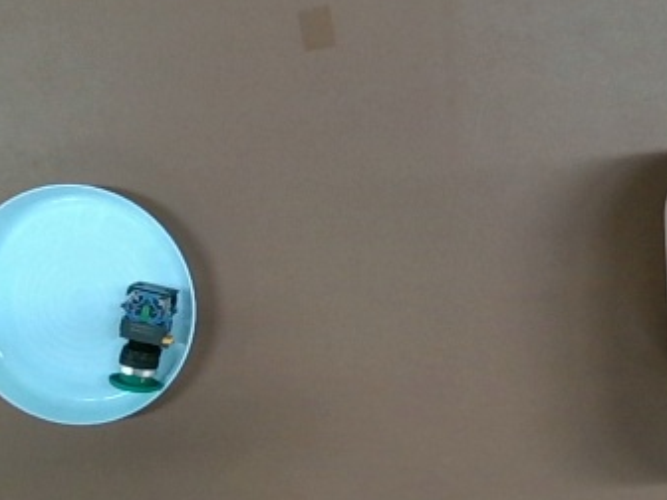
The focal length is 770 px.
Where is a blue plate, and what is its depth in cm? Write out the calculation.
Location: (50, 262)
Endpoints: (75, 185), (75, 423)
Apparent size = 423 - 185 = 238 px
Real size ≈ 18.3 cm
Distance from the camera = focal length × real size / apparent size = 770 × 18.3 / 238 = 59.2 cm
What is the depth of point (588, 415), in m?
0.593
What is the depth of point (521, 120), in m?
0.567
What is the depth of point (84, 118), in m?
0.577
